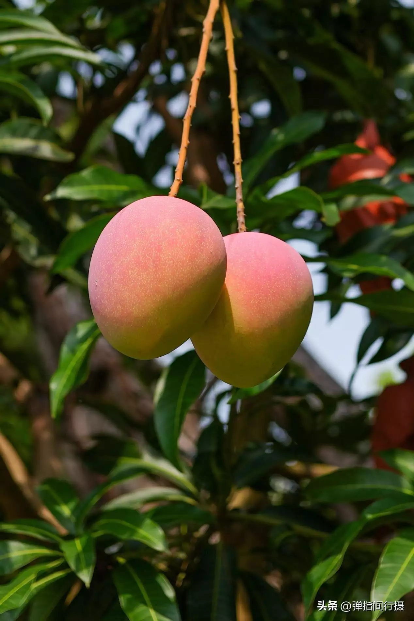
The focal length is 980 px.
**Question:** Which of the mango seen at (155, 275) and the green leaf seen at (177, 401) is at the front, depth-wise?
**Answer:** the mango

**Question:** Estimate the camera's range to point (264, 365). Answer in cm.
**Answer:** 65.5 centimetres

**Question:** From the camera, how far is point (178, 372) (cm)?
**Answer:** 91.1 centimetres

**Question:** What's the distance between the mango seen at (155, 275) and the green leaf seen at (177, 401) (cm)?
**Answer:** 28.7 centimetres

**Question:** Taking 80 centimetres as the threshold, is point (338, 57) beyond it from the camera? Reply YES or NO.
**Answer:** YES

